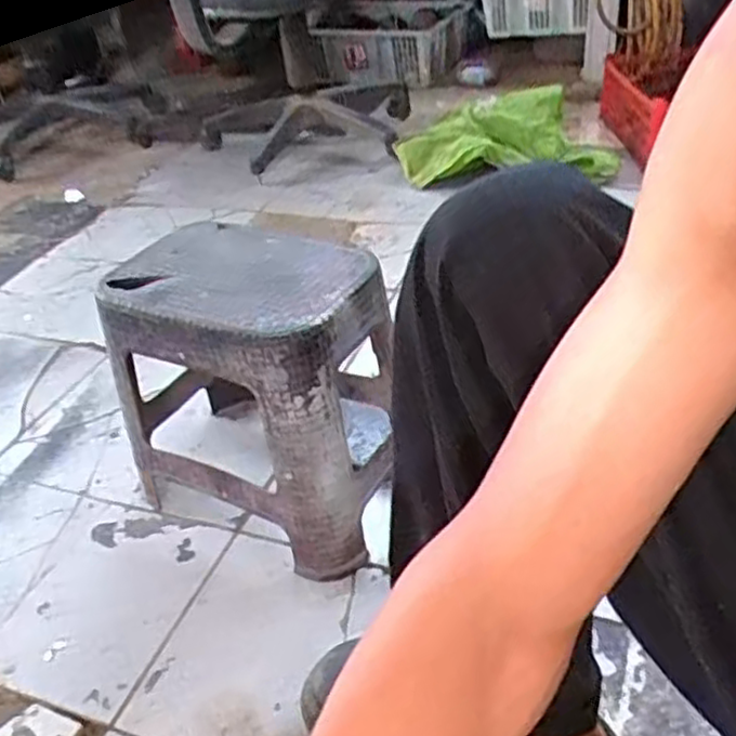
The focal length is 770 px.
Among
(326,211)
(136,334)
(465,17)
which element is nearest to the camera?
(136,334)

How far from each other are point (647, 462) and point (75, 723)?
2.192ft

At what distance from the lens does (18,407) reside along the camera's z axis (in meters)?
1.155

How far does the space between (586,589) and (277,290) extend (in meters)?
0.523

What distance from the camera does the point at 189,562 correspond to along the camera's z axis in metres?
0.885

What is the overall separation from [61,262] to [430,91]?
45.93 inches

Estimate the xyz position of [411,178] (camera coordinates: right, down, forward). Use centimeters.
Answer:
(9.3, -40.3, 163.8)

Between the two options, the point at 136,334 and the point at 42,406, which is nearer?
the point at 136,334

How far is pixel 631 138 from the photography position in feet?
5.687

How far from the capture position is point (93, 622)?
0.824 metres

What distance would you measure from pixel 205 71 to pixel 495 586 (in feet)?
6.080

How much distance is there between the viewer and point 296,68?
2019 millimetres

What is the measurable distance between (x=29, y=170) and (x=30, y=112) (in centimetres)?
25.9

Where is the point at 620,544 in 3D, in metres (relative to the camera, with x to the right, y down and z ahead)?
(0.094, 0.066, 0.288)

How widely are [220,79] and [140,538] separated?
4.533ft

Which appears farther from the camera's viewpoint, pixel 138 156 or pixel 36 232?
pixel 138 156

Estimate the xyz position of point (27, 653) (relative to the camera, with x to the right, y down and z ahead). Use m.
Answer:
(-0.352, 0.295, 0.800)

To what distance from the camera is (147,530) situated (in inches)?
36.46

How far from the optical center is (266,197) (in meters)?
1.681

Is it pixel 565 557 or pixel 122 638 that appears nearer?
pixel 565 557

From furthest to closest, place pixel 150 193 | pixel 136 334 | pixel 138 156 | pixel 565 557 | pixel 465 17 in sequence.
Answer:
pixel 465 17, pixel 138 156, pixel 150 193, pixel 136 334, pixel 565 557

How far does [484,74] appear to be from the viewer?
2257 mm

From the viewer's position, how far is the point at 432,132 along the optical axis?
166.8cm
